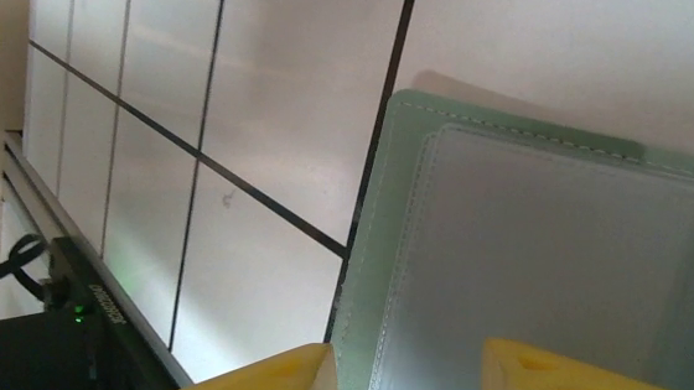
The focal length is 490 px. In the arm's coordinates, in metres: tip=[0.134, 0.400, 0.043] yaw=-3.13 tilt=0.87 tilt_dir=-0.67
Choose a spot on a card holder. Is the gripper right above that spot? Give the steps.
Card holder: pixel (558, 255)
Where the gripper would land: (483, 338)
Error right in the image ≈ 0.018 m
Error up in the image ≈ 0.020 m
Image right, in the arm's axes = (cos(yaw), sin(yaw)) = (cos(-3.13), sin(-3.13)) = (-1.000, -0.012)
Image up, in the arm's axes = (-sin(yaw), cos(yaw)) = (0.012, -1.000)
Move = error right × image right + error up × image up = 0.018 × (-1.000, -0.012) + 0.020 × (0.012, -1.000) = (-0.018, -0.020) m
Goal = tip + move = (0.134, 0.400) + (-0.018, -0.020) = (0.116, 0.380) m
Distance to move = √((-0.018)² + (-0.020)²) = 0.027 m
Lined up (within 0.02 m)? 0.027 ≥ 0.02, so no
